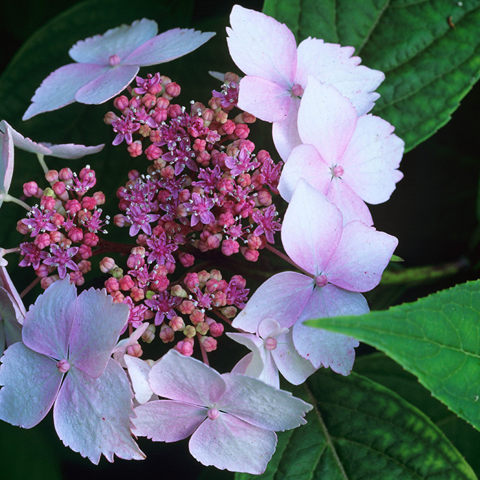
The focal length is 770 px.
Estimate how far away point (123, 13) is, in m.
0.206
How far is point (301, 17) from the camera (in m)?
0.180
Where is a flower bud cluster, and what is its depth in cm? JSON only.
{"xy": [61, 226], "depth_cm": 15.5}
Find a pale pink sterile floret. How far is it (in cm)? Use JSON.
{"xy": [111, 63], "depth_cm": 16.8}
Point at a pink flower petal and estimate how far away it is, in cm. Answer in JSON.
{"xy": [97, 414], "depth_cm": 14.2}
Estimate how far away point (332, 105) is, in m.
0.151
